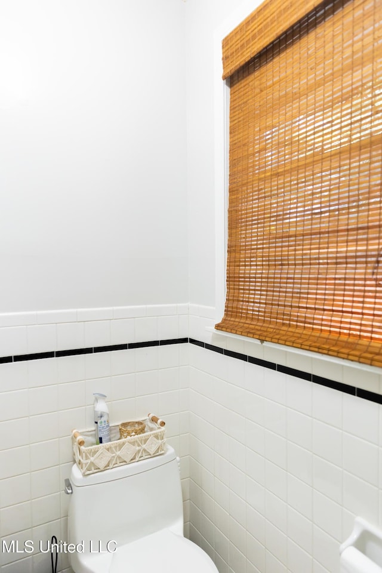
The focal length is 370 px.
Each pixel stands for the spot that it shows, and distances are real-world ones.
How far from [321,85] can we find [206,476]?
157 centimetres

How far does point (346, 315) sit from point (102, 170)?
3.69ft

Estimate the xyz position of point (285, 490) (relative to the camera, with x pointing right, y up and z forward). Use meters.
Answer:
(0.31, -0.66, 1.19)

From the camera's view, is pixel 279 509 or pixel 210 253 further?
pixel 210 253

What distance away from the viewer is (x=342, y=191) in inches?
38.6

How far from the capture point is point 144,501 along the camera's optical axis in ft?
4.70

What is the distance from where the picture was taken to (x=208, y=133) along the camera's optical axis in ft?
5.20

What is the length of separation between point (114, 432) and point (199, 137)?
1340mm

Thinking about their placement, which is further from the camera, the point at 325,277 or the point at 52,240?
the point at 52,240

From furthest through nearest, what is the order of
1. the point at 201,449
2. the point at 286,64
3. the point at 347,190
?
the point at 201,449
the point at 286,64
the point at 347,190

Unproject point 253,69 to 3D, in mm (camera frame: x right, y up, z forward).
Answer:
(222, 766, 1305)

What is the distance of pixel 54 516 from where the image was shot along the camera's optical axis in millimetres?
1462

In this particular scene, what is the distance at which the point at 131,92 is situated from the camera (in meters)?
1.61

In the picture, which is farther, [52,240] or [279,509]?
[52,240]

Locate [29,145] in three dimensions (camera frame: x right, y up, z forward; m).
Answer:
(-0.62, 0.54, 1.41)

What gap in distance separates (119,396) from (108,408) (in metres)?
0.06

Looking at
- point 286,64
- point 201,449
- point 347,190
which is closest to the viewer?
point 347,190

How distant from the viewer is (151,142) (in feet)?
5.46

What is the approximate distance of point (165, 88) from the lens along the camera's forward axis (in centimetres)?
169

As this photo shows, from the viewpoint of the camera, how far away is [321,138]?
41.0 inches

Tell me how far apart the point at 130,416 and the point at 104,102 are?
1.35m

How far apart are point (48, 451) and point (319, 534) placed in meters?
1.01

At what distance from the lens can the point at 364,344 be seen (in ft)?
2.93
